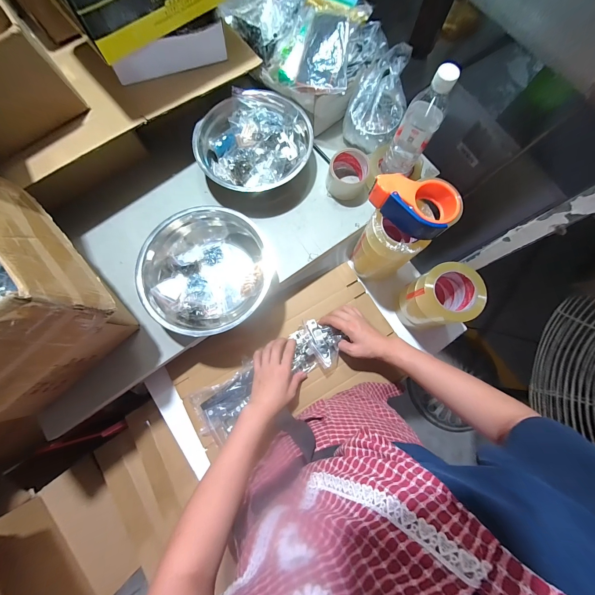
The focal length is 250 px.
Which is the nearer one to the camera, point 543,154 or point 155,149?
point 543,154

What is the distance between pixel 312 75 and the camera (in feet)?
1.649

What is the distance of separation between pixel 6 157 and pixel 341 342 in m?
0.672

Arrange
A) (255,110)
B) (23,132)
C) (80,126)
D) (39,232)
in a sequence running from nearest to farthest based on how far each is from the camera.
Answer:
(39,232) → (23,132) → (80,126) → (255,110)

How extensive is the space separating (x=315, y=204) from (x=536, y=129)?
17.69 inches

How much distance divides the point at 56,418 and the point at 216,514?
0.370 metres

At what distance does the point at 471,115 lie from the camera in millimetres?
571

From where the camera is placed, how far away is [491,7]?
34.6cm

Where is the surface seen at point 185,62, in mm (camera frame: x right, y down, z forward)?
(-220, -464, 494)

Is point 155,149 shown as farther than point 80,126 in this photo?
Yes

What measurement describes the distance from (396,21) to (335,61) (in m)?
0.558

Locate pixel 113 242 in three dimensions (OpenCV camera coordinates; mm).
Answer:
(-408, -122, 554)

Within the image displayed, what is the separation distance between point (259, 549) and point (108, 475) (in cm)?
57.7

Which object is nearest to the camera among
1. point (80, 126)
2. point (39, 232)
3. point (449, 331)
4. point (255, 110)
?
point (39, 232)

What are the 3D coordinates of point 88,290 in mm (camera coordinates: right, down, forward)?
(-291, -9, 348)

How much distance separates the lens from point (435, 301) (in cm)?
46.5

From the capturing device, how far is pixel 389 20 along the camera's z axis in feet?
2.598

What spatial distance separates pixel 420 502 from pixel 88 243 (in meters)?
0.714

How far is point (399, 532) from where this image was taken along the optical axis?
18.3 cm

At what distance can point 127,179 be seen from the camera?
59.2cm

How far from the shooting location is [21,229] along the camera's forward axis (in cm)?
33.5

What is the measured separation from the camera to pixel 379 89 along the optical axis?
530 millimetres

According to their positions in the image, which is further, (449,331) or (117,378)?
(449,331)
